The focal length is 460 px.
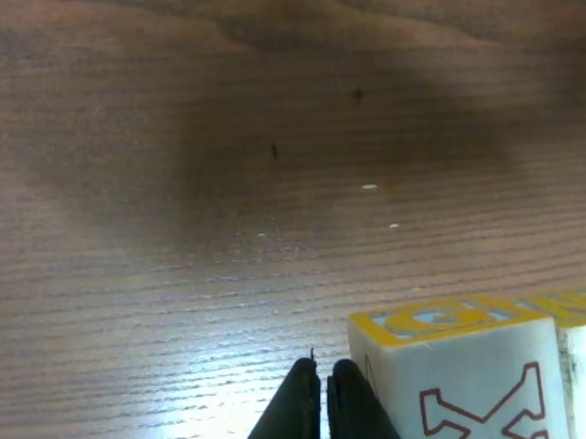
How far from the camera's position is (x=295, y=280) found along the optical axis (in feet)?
0.56

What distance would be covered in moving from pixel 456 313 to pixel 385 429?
0.03 m

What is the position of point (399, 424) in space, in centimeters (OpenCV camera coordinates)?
(1.6, 3.1, 6.8)

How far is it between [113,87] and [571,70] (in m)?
0.18

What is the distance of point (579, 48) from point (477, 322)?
0.537 ft

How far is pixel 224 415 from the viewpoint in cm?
16.8

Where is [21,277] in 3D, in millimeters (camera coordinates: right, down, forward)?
(-91, 20, 159)

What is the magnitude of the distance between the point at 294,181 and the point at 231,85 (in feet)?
0.13

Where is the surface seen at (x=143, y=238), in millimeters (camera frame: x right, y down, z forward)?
(-52, 7, 163)

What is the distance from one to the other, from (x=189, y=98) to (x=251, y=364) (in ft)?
0.32

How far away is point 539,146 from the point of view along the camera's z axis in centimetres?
17.9

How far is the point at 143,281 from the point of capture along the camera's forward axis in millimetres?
163

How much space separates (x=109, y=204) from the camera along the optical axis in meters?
0.16

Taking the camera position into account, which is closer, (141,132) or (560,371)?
(560,371)

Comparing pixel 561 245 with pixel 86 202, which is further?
pixel 561 245

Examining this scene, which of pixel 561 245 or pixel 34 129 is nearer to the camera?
pixel 34 129

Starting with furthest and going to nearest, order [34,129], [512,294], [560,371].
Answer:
[512,294] → [34,129] → [560,371]

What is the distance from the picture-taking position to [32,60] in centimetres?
15.7

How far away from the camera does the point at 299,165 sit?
0.17 metres

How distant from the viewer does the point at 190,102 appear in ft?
0.54

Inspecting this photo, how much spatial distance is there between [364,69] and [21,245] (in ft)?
0.44

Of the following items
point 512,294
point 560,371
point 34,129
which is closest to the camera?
point 560,371

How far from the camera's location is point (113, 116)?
0.16 metres
